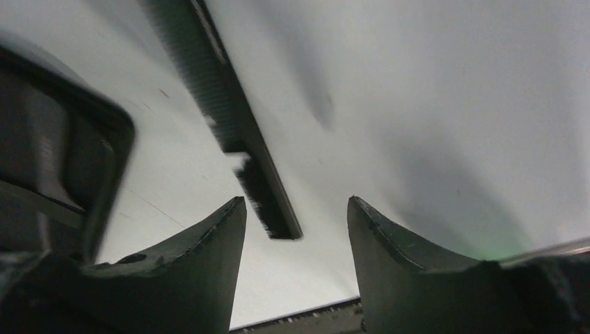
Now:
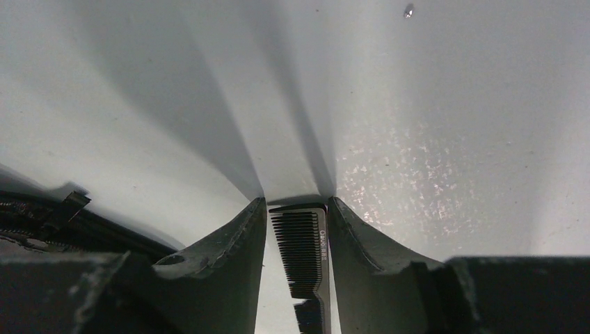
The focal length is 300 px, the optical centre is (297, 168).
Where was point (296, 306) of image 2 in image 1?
[237, 173]
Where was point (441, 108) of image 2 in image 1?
out of view
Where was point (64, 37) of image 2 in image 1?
out of view
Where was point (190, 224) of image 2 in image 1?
[49, 21]
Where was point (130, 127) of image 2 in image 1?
out of view
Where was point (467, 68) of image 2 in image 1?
out of view
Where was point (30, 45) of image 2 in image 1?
out of view
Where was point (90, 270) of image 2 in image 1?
on the gripper
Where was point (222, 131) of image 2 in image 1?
out of view
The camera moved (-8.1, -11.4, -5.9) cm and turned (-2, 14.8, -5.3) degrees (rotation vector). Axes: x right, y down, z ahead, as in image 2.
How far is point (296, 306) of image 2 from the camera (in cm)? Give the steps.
Match in image 1: (237, 173)
Lens distortion: small
With the camera's turn undone = (237, 173) rotated by (2, -14.8, 5.3) degrees = (150, 153)
Parallax in y = 153 − 306 = -153 px
Pixels from centre = 153 − 168 = -15 px
Depth = (focal length × move down − pixels from centre × move ahead) ÷ parallax = (300 × (-11.4) − (-15) × (-5.9)) ÷ (-153) = (-3420 − 88.5) ÷ (-153) = -3508.5 ÷ (-153) = 22.9 cm
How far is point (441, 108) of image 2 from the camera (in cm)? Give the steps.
Match in image 1: out of view, so can't triangulate
Depth by eye ≈ 11.7 cm
